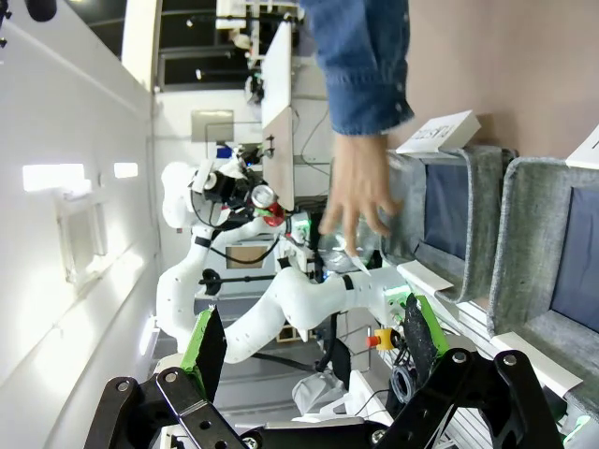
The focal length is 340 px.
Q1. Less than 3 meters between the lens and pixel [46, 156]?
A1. Yes

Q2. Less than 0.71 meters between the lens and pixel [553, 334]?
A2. Yes

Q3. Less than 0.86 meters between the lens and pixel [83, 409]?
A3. No

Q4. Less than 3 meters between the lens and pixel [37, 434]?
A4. Yes

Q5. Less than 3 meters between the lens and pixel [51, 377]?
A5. Yes

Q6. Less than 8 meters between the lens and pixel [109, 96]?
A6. Yes

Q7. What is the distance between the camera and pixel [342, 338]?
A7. 2.91 meters

